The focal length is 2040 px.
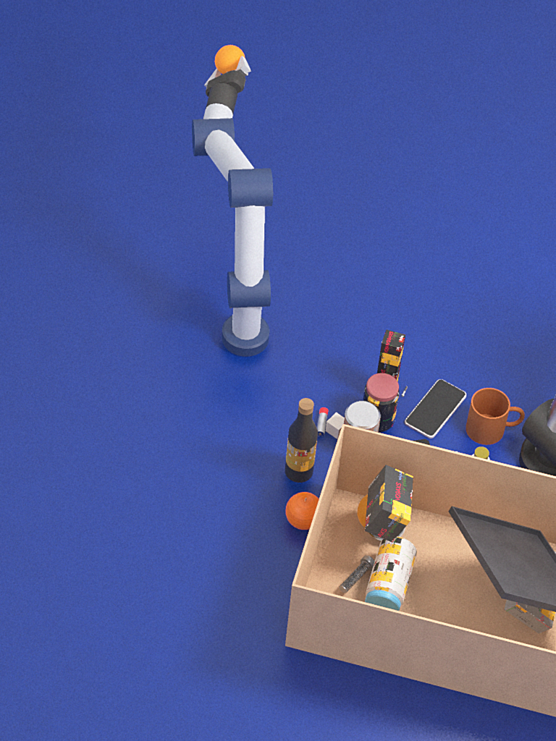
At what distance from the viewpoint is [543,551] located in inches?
159.53

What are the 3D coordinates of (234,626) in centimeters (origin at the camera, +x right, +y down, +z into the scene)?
(-8.7, 50.7, 403.3)

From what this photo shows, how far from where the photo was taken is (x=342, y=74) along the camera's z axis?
503.6 cm

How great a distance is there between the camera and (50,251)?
4621 millimetres

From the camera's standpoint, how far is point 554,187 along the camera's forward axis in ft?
15.868

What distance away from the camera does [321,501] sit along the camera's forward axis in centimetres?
396.6

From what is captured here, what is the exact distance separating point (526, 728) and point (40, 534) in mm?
1048

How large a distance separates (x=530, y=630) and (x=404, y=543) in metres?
0.304

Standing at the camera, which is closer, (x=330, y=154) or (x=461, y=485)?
(x=461, y=485)

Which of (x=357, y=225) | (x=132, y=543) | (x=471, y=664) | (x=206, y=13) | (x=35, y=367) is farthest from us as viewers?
(x=206, y=13)

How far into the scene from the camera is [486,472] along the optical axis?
4074 mm

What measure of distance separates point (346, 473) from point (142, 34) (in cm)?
145.7

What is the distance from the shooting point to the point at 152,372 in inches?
174.01

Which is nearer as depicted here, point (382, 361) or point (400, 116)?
point (382, 361)

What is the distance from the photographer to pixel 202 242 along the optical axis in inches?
183.64

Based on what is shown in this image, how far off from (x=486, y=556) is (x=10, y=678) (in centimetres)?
94.6

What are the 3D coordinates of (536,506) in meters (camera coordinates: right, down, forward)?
(0.523, 0.276, 4.117)

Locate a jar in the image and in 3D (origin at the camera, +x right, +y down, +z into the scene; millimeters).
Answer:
(383, 398), at (220, 58, 4259)
